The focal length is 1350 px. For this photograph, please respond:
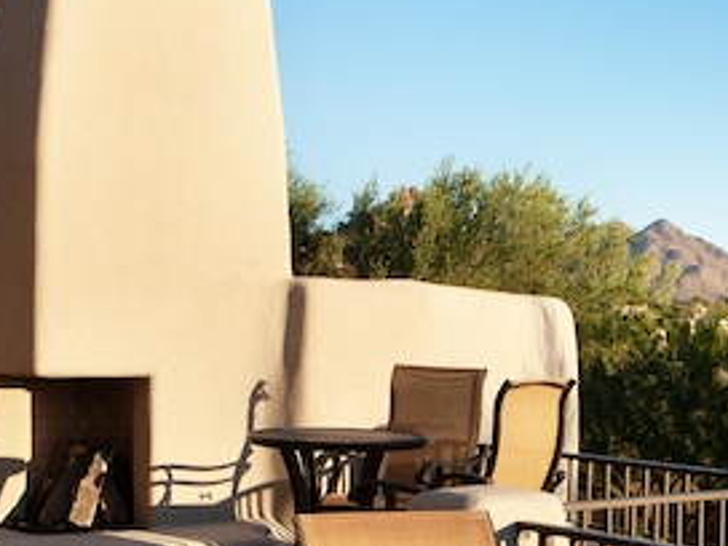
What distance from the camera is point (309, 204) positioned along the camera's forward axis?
25.2m

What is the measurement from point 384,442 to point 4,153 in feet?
9.90

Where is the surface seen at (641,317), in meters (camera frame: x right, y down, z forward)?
(4.32, 0.70, 21.20)

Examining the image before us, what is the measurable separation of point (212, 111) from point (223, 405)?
6.01 feet

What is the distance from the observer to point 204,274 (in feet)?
27.3

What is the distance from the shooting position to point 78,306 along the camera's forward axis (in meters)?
7.81

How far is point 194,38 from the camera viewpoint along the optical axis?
8.41m

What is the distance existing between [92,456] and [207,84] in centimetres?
240

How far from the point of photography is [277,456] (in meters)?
8.67

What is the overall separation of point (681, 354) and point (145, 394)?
41.9 ft

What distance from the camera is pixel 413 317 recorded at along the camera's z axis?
9.21 metres

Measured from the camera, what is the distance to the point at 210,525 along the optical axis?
7.95 m

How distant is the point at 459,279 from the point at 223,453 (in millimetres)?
16546

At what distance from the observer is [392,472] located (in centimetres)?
837

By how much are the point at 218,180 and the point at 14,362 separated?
1683 millimetres

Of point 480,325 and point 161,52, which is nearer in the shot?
point 161,52

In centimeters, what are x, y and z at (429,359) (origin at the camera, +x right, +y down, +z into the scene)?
(45, 60, 936)

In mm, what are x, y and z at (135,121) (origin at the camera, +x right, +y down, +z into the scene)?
(-1377, -907, 8141)

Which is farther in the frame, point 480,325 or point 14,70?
point 480,325

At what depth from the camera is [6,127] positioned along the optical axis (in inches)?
323

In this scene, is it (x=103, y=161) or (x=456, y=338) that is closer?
(x=103, y=161)
